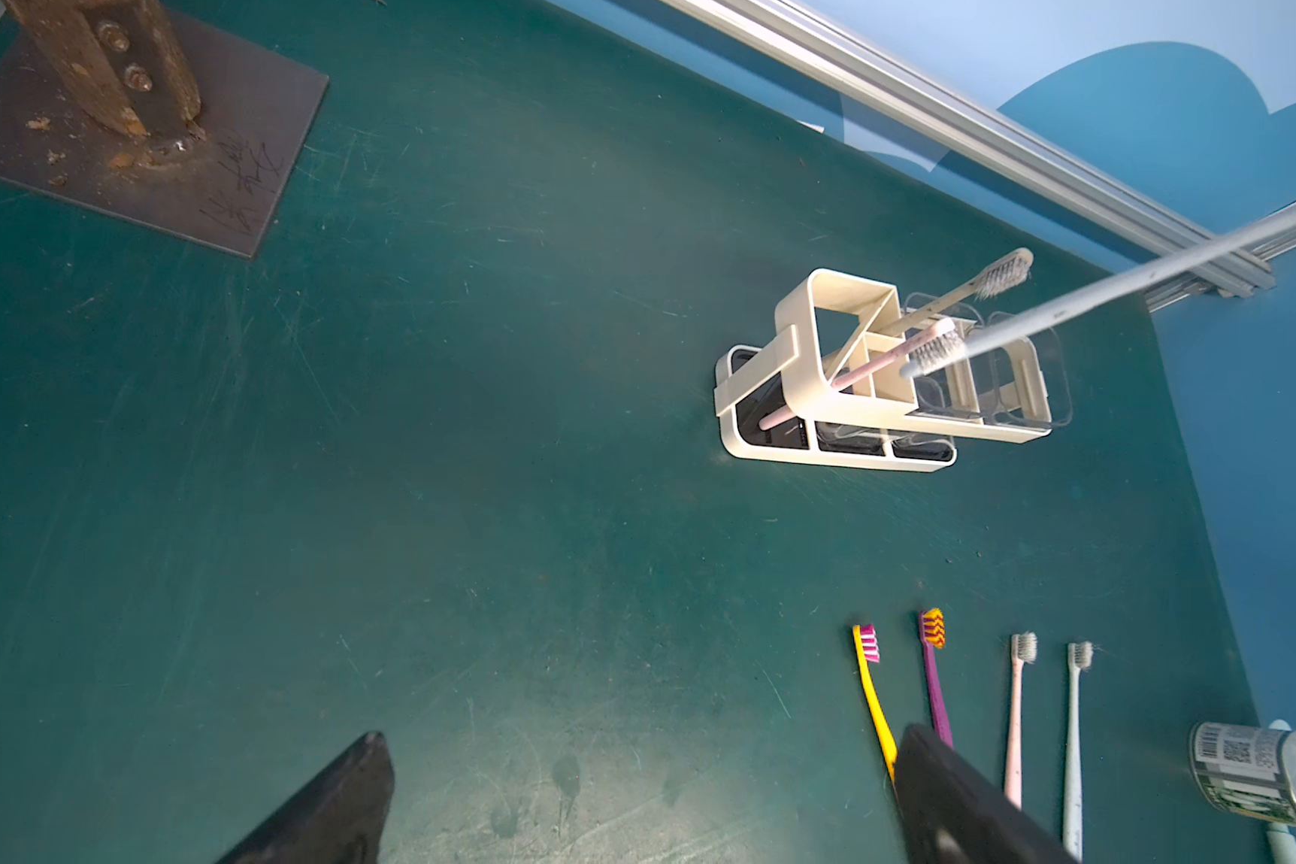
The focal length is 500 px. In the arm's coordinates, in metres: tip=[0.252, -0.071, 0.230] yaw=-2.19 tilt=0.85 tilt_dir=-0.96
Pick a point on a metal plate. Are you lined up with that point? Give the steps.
Metal plate: at (258, 118)
Where the gripper would land if lowered vertically: (503, 667)
Gap right in the image ≈ -0.176 m
Gap up in the image ≈ 0.302 m
Image right, in the arm's axes = (cos(yaw), sin(yaw)) = (cos(-2.19), sin(-2.19)) = (-0.580, -0.814)
Image up, in the arm's axes = (-sin(yaw), cos(yaw)) = (0.814, -0.580)
Move = gap right × image right + gap up × image up = -0.176 × (-0.580, -0.814) + 0.302 × (0.814, -0.580) = (0.348, -0.032) m
Goal = tip + move = (0.252, -0.071) + (0.348, -0.032) = (0.600, -0.103) m
Distance to move = √(0.348² + (-0.032)²) = 0.349 m
Lined up (within 0.02 m)? 0.349 ≥ 0.02, so no
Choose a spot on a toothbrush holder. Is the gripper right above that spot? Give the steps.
Toothbrush holder: at (797, 328)
Where the gripper would land if lowered vertically: (503, 667)
Gap right in the image ≈ 0.143 m
Gap up in the image ≈ 0.177 m
Image right, in the arm's axes = (cos(yaw), sin(yaw)) = (cos(-2.19), sin(-2.19)) = (-0.580, -0.814)
Image up, in the arm's axes = (-sin(yaw), cos(yaw)) = (0.814, -0.580)
Move = gap right × image right + gap up × image up = 0.143 × (-0.580, -0.814) + 0.177 × (0.814, -0.580) = (0.061, -0.219) m
Goal = tip + move = (0.252, -0.071) + (0.061, -0.219) = (0.313, -0.290) m
Distance to move = √(0.061² + (-0.219)²) = 0.227 m
Lined up (within 0.02 m)? 0.227 ≥ 0.02, so no
